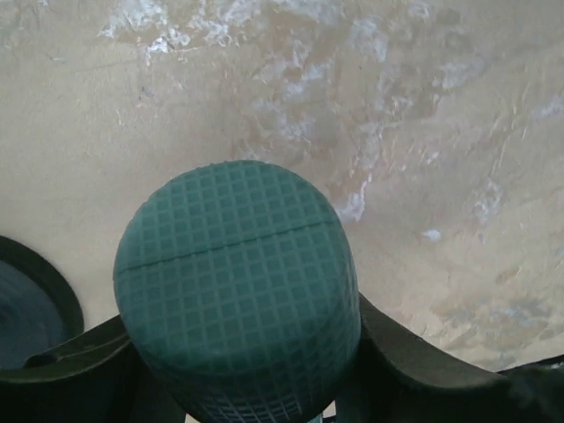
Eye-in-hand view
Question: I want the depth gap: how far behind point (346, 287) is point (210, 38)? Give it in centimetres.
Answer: 11.1 cm

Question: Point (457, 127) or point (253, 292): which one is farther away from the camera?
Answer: point (457, 127)

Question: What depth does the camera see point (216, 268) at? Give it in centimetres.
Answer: 7.8 cm

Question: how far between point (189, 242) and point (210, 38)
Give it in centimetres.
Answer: 14.0 cm

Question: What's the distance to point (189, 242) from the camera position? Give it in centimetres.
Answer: 8.1 cm

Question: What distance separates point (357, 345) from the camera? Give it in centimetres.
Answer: 8.7 cm

